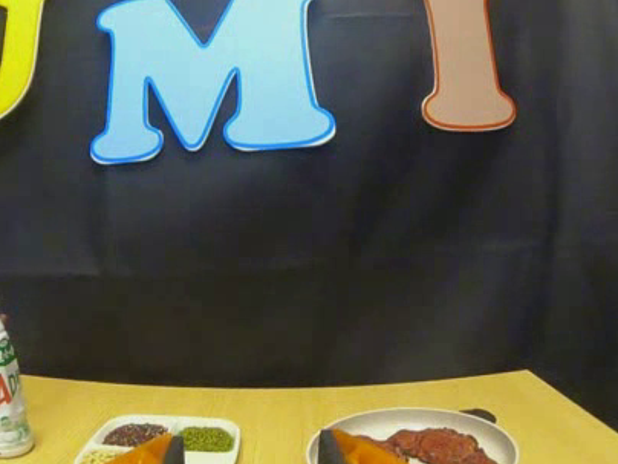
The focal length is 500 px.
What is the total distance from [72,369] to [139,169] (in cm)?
35.8

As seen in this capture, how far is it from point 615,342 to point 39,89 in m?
0.987

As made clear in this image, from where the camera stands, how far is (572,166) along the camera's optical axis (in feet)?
2.186

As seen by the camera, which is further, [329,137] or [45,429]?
[329,137]

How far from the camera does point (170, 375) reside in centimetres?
67.1

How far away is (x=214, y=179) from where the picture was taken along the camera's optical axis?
0.659 m

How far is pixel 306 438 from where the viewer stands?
1.701 ft

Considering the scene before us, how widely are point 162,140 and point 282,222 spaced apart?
21.1cm

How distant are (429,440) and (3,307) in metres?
0.635

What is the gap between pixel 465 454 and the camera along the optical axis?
0.423 metres

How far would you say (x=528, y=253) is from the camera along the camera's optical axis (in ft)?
2.223

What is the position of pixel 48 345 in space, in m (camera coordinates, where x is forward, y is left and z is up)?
(0.661, 0.388, -0.196)

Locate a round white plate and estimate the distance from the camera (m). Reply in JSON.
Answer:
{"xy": [415, 418], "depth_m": 0.511}

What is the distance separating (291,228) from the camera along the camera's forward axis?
662 mm

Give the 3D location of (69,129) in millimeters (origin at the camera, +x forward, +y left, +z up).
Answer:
(668, 351, 177)

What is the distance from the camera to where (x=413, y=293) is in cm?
67.5

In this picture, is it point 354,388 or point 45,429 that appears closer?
point 45,429
